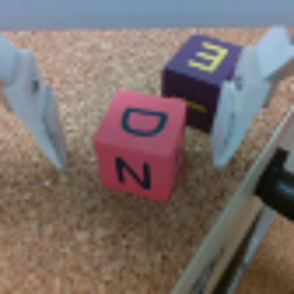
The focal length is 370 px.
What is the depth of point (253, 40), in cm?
26.0
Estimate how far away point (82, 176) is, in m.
0.188
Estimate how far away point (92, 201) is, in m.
0.179
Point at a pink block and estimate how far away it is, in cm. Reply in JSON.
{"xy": [138, 141], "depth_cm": 15.6}
